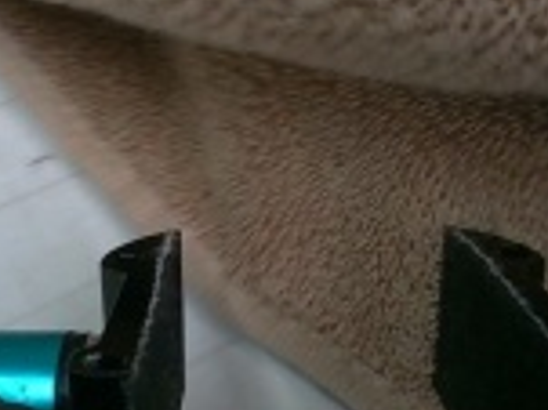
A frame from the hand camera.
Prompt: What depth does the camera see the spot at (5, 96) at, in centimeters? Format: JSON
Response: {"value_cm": 14.0}

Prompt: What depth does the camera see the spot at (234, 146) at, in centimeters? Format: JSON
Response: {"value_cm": 11.3}

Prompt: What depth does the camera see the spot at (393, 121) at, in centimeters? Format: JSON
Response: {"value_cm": 11.1}

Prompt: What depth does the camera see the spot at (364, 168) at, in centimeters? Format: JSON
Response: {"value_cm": 10.9}

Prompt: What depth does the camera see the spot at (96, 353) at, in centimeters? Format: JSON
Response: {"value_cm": 7.2}

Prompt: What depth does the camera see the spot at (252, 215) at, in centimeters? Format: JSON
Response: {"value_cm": 10.8}

